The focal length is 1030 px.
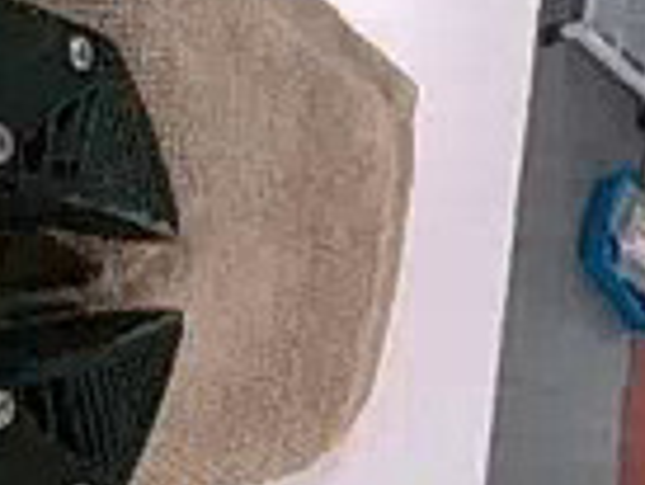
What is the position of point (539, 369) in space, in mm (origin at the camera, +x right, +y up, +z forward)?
(388, -228, 1798)

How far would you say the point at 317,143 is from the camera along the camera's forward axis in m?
0.27

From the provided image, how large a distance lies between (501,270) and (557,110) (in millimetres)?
1639

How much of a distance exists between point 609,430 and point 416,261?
1763 millimetres

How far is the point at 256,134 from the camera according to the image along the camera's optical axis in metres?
0.26

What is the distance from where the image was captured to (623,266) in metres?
1.90

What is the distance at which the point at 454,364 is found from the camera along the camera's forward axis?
32.7 cm

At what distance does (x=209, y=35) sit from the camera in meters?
0.25

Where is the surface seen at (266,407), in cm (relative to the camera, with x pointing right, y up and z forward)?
(-1.3, -4.1, 25.8)

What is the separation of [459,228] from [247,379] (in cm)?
10.9

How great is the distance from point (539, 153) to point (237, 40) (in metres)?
1.66

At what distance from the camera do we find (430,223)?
0.33 m

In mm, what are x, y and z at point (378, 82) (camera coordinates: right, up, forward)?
(17, 45, 292)

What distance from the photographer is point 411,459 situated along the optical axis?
1.018 feet

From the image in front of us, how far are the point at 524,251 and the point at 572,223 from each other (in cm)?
18.0

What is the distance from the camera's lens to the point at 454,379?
32.6cm

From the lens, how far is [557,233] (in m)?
1.88

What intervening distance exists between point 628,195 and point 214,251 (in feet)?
5.87
